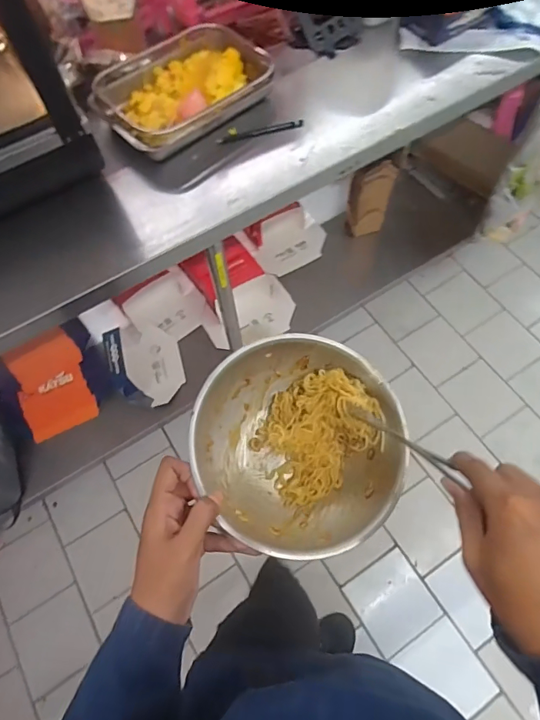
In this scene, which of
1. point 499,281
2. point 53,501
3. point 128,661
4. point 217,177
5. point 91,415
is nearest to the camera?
point 128,661

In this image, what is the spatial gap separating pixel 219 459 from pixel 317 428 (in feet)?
0.330

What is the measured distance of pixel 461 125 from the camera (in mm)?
1531

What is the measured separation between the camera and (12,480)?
1.277m

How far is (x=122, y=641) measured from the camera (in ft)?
1.064

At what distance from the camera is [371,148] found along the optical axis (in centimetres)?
81.1

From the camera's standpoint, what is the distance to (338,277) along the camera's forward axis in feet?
5.454

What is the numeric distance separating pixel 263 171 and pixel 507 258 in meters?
1.239

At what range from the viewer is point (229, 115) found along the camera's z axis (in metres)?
0.820

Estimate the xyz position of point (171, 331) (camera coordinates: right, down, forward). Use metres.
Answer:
(-0.325, -0.096, 1.501)

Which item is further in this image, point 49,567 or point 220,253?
point 49,567

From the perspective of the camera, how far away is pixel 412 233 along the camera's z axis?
1944mm

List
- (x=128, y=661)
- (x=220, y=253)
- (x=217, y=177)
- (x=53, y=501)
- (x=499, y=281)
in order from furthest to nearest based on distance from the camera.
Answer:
(x=499, y=281), (x=53, y=501), (x=220, y=253), (x=217, y=177), (x=128, y=661)

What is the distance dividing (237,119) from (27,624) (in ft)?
4.757

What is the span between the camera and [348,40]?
934mm

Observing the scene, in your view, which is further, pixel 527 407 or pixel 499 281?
pixel 499 281

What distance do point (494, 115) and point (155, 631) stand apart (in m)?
1.775

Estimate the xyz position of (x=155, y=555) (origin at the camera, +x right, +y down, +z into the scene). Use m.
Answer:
(-0.085, 0.144, 0.335)

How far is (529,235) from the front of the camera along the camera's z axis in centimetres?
174.2

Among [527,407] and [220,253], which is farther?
[527,407]

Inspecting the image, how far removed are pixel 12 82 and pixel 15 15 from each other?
0.210 meters

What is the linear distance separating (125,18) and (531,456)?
1.576 m

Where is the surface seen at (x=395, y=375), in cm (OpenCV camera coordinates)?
(43.2, 5.1, 155.5)
